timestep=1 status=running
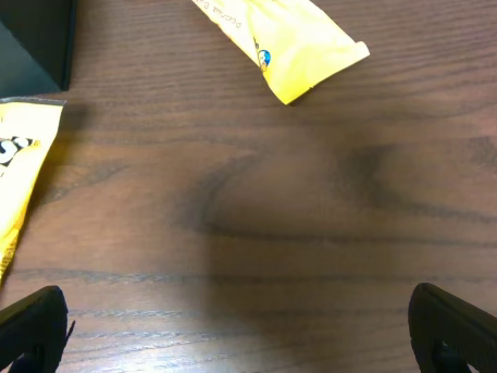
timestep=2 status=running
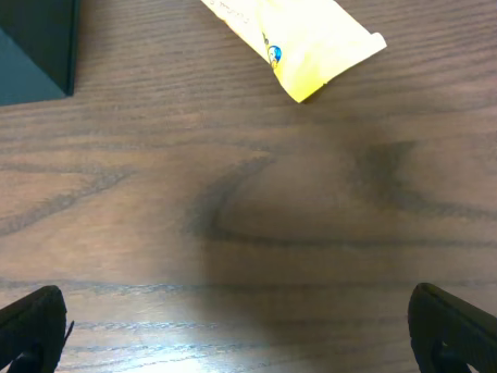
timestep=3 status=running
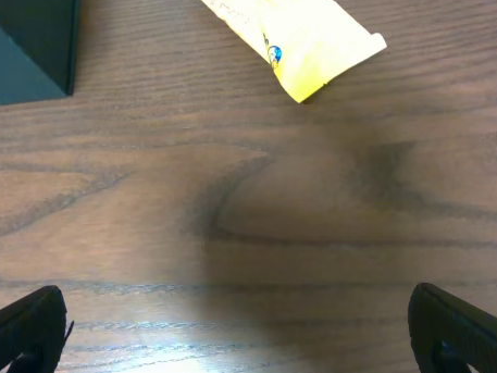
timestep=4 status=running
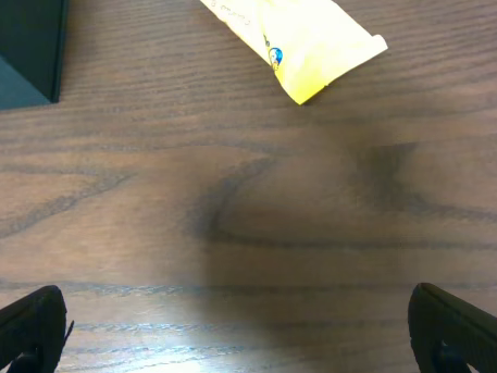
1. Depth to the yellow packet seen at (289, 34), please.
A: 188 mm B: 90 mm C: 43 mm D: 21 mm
A
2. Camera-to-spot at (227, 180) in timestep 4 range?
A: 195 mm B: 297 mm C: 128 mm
A
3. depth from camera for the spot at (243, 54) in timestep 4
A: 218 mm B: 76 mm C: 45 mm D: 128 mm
A
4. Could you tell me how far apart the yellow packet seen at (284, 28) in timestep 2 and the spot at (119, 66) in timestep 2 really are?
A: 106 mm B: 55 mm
A
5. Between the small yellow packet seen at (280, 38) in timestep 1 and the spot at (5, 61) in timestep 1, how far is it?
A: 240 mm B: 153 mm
B
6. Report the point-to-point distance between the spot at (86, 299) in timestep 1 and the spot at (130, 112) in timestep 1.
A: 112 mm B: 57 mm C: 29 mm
A
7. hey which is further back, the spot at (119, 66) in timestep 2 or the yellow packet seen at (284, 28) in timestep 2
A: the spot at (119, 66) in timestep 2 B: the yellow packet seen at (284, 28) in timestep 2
A
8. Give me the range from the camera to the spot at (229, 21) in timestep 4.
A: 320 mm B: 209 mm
B
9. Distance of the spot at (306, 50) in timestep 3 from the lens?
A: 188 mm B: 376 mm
A
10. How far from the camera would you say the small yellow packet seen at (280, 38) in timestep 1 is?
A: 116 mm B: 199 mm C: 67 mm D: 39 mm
B
